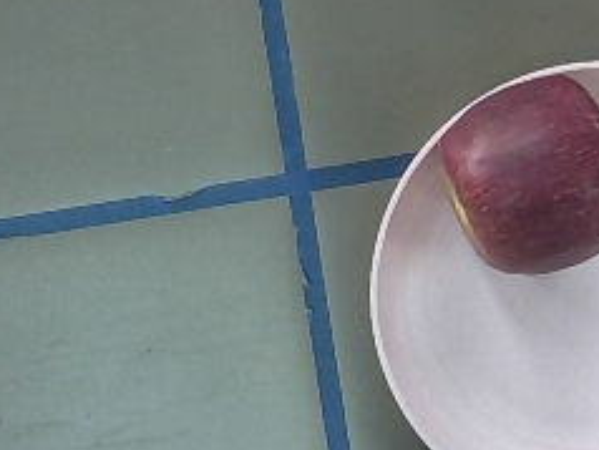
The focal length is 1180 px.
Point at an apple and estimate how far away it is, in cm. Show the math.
Location: (534, 162)
Edges: (496, 94), (581, 263)
Apparent size = √((581 − 496)² + (263 − 94)²) = 189 px
Real size ≈ 7.3 cm
Distance from the camera = focal length × real size / apparent size = 1180 × 7.3 / 189 = 45.6 cm
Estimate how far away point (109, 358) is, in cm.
52.7
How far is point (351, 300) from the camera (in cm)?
52.4
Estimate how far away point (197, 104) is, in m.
0.521
